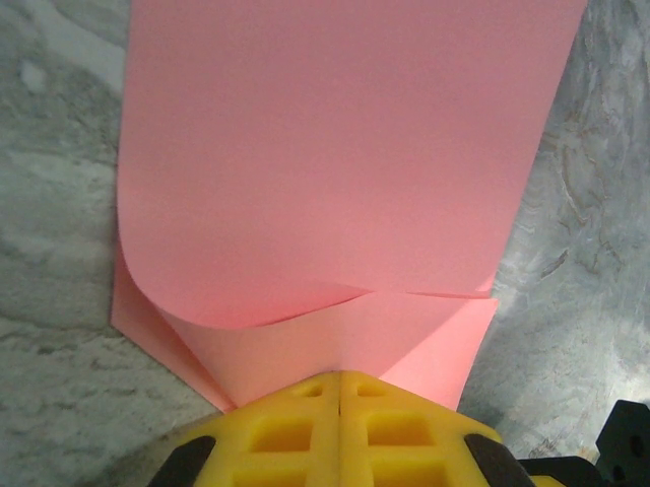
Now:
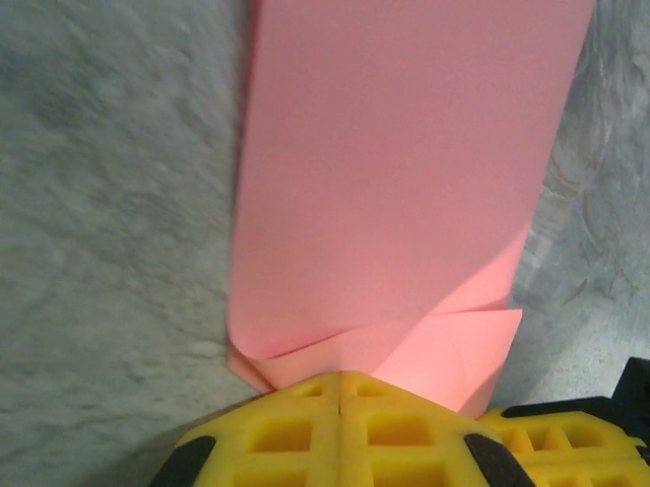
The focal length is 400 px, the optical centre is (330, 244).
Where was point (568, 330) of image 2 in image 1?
[545, 307]
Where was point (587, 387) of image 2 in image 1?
[568, 369]
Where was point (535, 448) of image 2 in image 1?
hidden
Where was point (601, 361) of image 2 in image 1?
[583, 341]
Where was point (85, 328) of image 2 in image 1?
out of view
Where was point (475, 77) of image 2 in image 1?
out of view
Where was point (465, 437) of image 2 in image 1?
on the gripper
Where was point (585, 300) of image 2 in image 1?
[565, 275]
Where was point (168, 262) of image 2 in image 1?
out of view
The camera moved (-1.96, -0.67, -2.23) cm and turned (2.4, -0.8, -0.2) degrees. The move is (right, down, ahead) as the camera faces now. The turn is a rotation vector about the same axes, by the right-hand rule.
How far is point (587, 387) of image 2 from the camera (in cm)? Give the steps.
In image 1: (568, 369)
Lens distortion: small
Corrected for the turn = (568, 369) rotated by (-2.4, 0.8, 0.2) degrees = (579, 390)
Disparity in x = 579 - 587 = -8 px, too small to triangulate
Depth: about 23.5 cm
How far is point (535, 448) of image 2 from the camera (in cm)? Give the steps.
In image 1: hidden, so can't triangulate
Depth: about 13.1 cm
